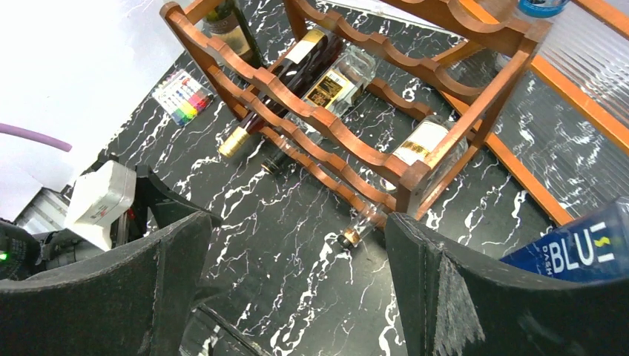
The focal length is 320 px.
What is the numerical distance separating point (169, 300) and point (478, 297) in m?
0.094

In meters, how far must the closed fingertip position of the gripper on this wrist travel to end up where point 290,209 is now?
0.440

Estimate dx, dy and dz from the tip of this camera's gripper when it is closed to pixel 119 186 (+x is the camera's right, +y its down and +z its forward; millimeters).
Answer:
(-145, -14, 100)

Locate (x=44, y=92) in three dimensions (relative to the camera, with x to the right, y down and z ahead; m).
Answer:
(-0.539, -0.177, 0.633)

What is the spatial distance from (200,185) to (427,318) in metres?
0.608

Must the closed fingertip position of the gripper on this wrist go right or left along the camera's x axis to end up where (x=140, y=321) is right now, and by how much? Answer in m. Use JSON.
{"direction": "left", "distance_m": 0.041}

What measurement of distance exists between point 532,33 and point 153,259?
1.283 ft

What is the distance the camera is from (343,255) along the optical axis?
53.6cm

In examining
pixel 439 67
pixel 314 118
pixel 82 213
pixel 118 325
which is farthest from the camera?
pixel 439 67

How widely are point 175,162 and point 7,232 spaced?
457 mm

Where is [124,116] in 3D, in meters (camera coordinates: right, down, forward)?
(-0.453, -0.156, 0.760)

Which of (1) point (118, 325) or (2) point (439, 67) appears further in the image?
(2) point (439, 67)

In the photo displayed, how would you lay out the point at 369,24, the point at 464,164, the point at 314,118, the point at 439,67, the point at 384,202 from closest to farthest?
1. the point at 314,118
2. the point at 384,202
3. the point at 439,67
4. the point at 464,164
5. the point at 369,24

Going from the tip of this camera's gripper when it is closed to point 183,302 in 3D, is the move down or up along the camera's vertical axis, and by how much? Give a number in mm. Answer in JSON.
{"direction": "down", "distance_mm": 28}

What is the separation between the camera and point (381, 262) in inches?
20.47

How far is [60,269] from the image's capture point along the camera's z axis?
0.277 ft

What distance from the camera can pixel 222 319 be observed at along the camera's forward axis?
533mm

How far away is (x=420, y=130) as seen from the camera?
510 mm

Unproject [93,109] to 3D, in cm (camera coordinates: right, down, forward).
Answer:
(-50.6, -16.5, 72.8)

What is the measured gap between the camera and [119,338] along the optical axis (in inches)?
3.15

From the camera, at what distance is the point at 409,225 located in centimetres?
11.9

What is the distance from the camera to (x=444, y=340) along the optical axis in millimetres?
85

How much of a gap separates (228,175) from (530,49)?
1.704ft

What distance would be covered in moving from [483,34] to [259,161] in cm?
42.8

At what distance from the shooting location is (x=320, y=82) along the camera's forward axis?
0.579 meters

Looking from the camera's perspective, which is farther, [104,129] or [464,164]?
[104,129]

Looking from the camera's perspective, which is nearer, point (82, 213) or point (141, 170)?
point (82, 213)
